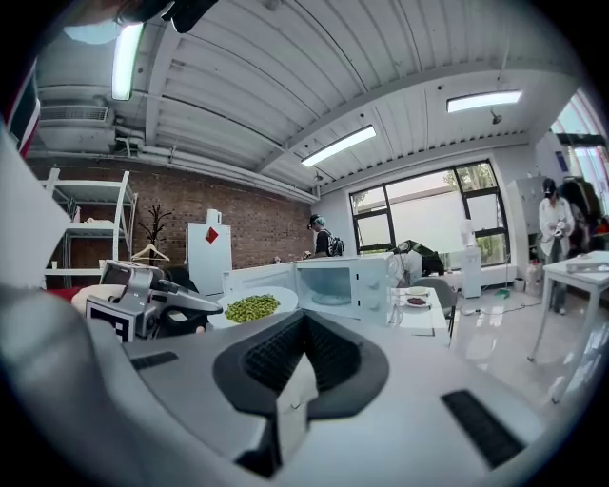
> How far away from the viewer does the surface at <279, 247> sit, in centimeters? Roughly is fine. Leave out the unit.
290
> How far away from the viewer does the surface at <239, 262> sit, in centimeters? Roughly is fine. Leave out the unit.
224
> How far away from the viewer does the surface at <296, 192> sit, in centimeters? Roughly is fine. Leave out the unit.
303
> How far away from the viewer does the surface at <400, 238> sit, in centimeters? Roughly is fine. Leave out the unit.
264
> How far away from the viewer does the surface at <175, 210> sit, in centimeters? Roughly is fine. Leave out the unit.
162
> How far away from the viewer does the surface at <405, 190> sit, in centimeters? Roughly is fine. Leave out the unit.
252
